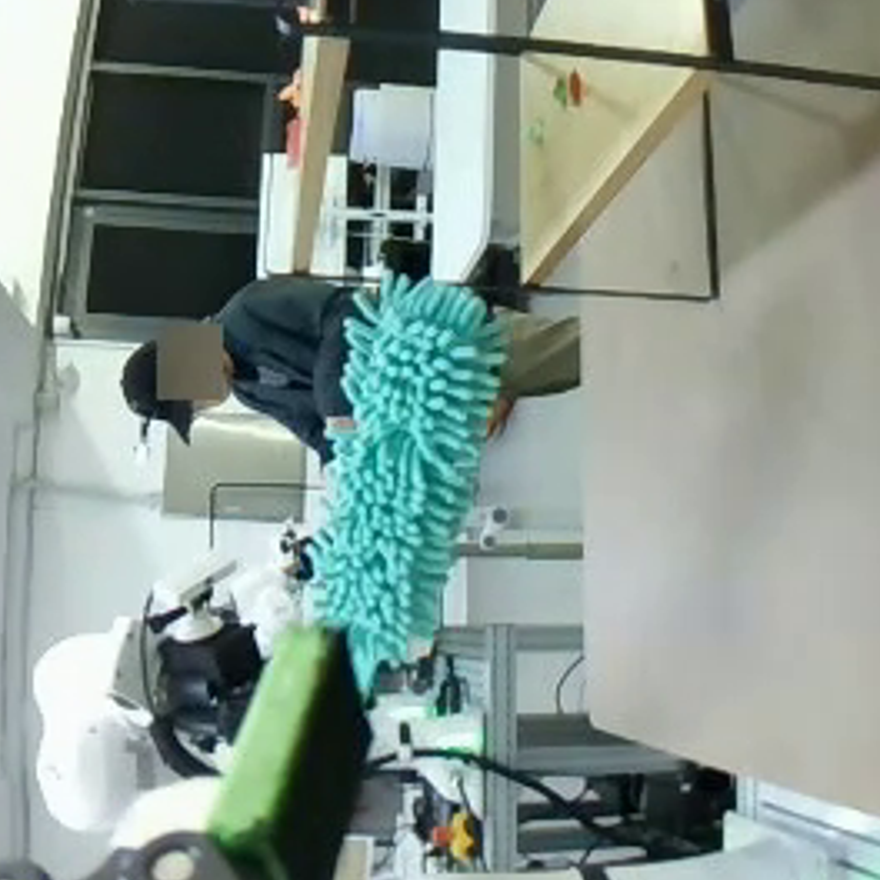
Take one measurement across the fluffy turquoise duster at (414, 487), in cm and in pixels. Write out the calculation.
Real span ≈ 8.5 cm
Edge pixels: (338, 476), (470, 496)
Apparent span = √((470 − 338)² + (496 − 476)²) = 134 px
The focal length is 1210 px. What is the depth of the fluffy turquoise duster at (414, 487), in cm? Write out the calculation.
Distance from the camera = focal length × real span / apparent span = 1210 × 8.5 / 134 = 76.8 cm
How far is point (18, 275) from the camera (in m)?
5.06
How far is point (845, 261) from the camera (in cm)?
72.8
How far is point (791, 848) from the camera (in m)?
1.02
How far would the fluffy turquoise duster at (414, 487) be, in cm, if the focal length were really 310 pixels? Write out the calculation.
Distance from the camera = focal length × real span / apparent span = 310 × 8.5 / 134 = 19.7 cm
